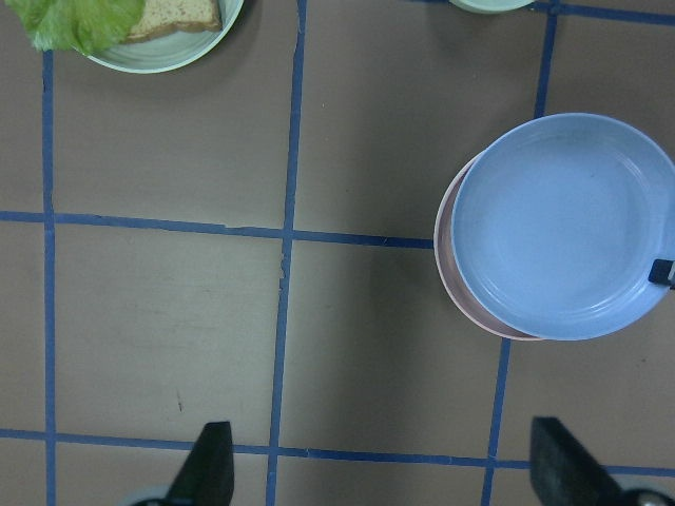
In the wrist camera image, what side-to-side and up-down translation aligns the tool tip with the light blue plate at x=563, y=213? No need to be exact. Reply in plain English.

Centering the claw on the light blue plate at x=563, y=213 means moving it 0.20 m right and 0.06 m up.

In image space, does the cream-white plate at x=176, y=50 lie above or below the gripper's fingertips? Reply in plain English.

The cream-white plate at x=176, y=50 appears above the gripper's fingertips in the image.

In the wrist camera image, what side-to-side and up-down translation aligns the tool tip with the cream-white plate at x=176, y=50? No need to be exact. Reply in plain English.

Centering the claw on the cream-white plate at x=176, y=50 means moving it 0.17 m left and 0.22 m up.

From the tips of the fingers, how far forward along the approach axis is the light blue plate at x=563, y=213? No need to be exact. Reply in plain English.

In the gripper's forward direction, the gap from the tips to the light blue plate at x=563, y=213 measures 0.31 m.

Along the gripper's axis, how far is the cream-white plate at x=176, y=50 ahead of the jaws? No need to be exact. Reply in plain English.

The fingertips would draw even with the cream-white plate at x=176, y=50 after a forward move of 0.33 m.

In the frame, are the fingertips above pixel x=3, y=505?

Yes.

